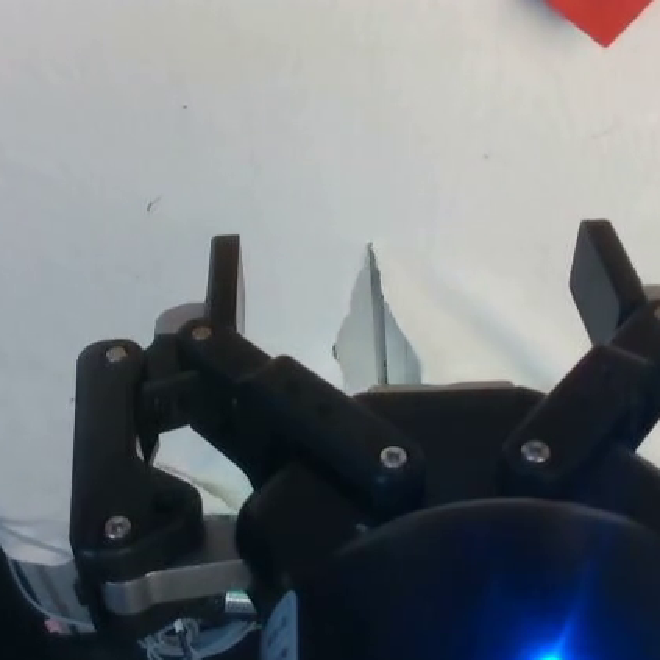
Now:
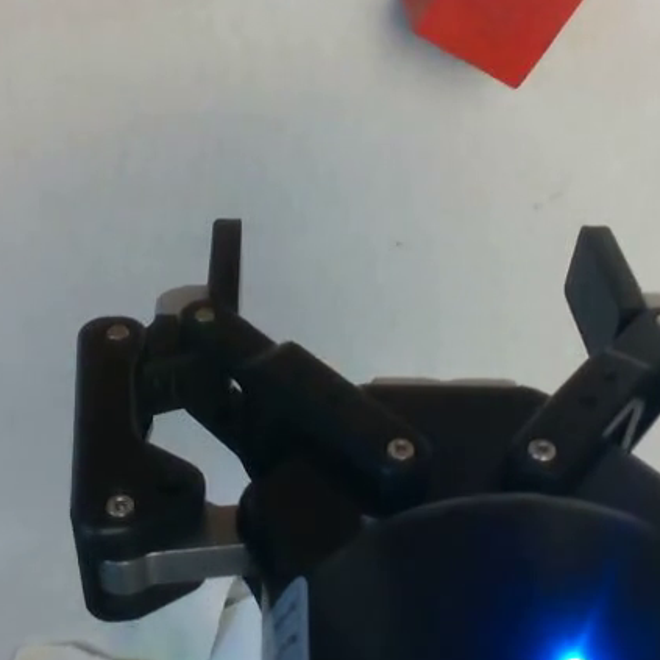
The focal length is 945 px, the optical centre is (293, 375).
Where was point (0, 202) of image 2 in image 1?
[196, 91]
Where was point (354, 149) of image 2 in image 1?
[470, 77]
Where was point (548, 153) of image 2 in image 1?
[610, 96]
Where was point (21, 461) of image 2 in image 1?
[156, 304]
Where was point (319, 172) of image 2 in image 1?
[439, 93]
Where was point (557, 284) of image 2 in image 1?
[598, 199]
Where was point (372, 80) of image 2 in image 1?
[493, 27]
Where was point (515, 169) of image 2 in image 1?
[584, 105]
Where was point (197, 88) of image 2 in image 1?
[364, 19]
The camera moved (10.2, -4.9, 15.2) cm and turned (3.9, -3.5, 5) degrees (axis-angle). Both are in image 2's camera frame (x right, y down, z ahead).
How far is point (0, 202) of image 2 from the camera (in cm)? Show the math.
In image 1: (196, 91)
Lens distortion: small
Without the rotation = (196, 91) rotated by (-3.9, 3.5, -5) degrees = (234, 168)
Parallax in x = 234 - 0 = 234 px
Pixels from centre = 234 - 293 = -59 px
Depth = (focal length * move right - pixels from centre * move ahead) / parallax = (945 * 10.2 - (-59) * 15.2) / 234 = (9639 - (-896.8)) / 234 = 10535.8 / 234 = 45.0 cm
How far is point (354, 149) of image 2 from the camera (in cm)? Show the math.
In image 1: (470, 77)
Lens distortion: small
Without the rotation = (470, 77) rotated by (-3.9, 3.5, -5) degrees = (503, 126)
Parallax in x = 503 - 354 = 149 px
Pixels from centre = 503 - 293 = 210 px
Depth = (focal length * move right - pixels from centre * move ahead) / parallax = (945 * 10.2 - 210 * 15.2) / 149 = (9639 - 3192) / 149 = 6447 / 149 = 43.3 cm
